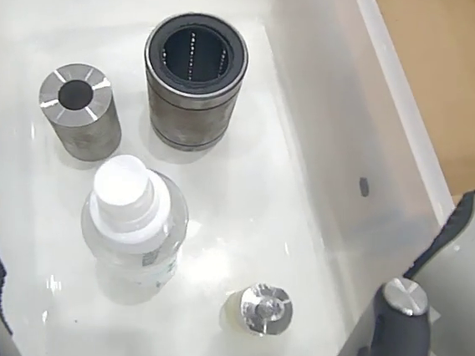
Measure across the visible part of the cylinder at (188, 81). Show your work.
Actual size ≈ 4.6 cm
Edge pixels: (147, 81), (242, 81)
Size in pixels = 242 - 147 = 95 px
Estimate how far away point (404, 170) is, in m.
0.17
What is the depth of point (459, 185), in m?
0.26
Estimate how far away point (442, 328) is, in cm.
8.4
